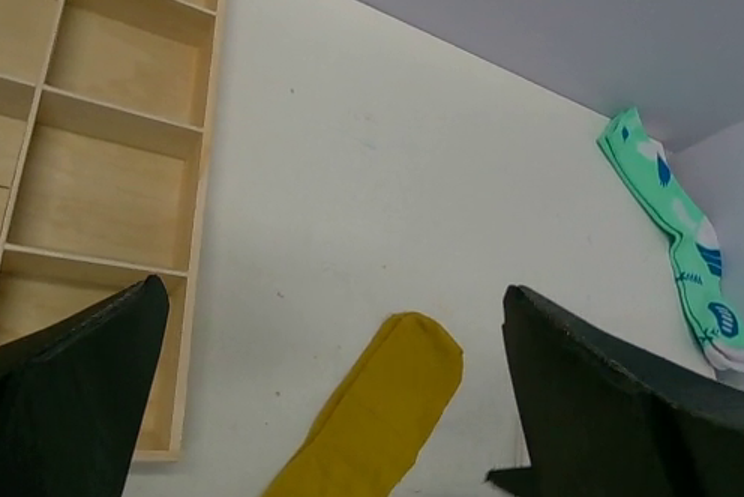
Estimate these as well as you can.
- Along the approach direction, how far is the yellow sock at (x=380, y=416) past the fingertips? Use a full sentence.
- The forward distance from the fingertips along the tool axis to the yellow sock at (x=380, y=416) is 0.10 m.
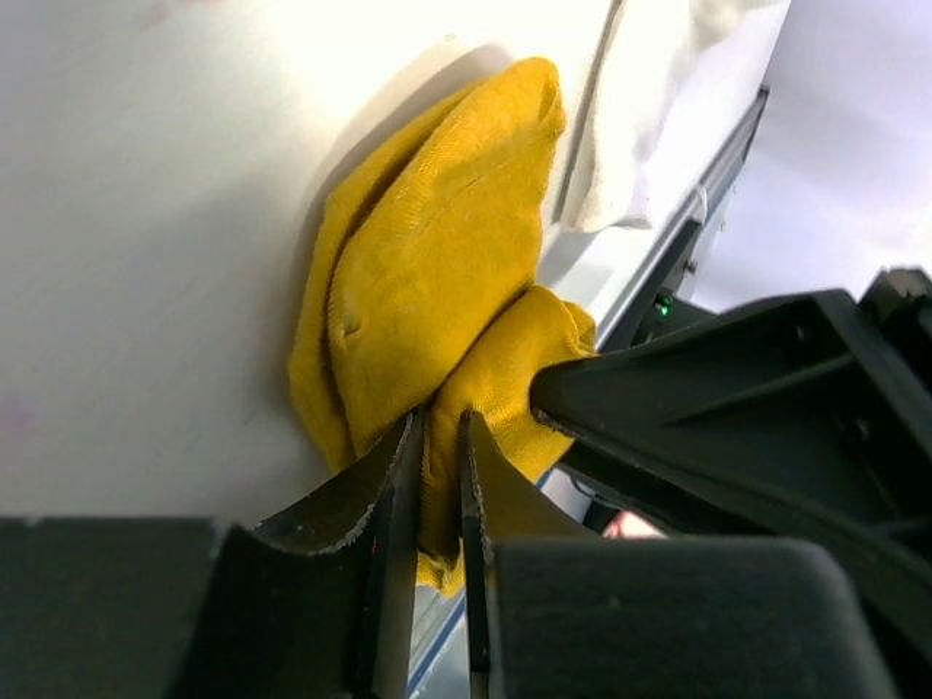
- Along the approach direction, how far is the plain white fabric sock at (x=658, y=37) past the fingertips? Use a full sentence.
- The forward distance from the fingertips along the tool axis to the plain white fabric sock at (x=658, y=37) is 0.11 m.
